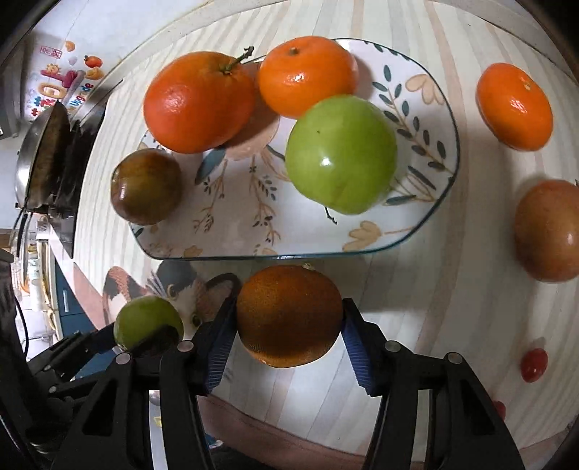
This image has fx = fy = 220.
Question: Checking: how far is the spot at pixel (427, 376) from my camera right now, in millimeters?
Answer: 58

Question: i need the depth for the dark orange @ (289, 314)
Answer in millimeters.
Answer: 97

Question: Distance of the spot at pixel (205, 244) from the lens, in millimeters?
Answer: 150

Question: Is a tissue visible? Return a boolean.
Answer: False

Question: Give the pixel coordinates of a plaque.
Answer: Plaque not visible.

